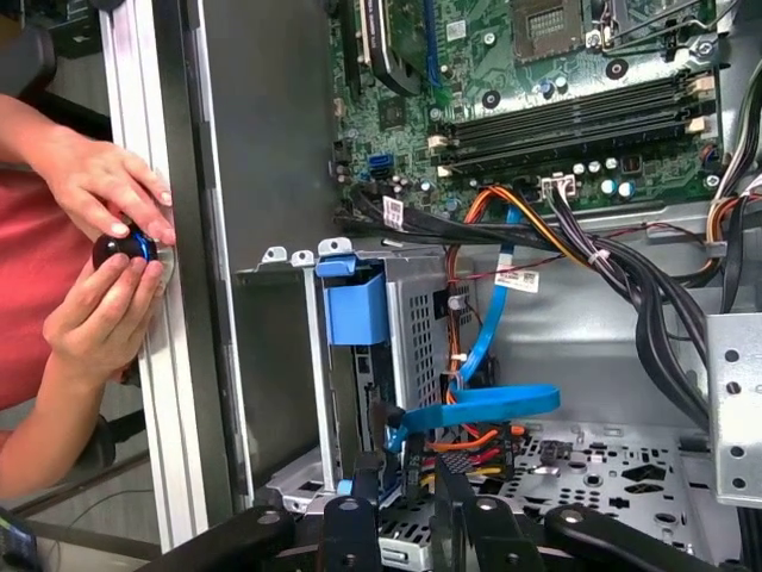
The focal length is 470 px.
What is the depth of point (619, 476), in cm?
25.8
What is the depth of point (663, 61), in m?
0.266
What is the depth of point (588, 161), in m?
0.282
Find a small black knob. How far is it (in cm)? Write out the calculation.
Location: (123, 250)
Endpoints: (93, 248), (153, 240)
Size in the image = √((153 − 93)² + (248 − 240)²) = 61 px
Actual size ≈ 5.6 cm
Depth = focal length × actual size / size in the image = 470 × 5.6 / 61 = 43.1 cm
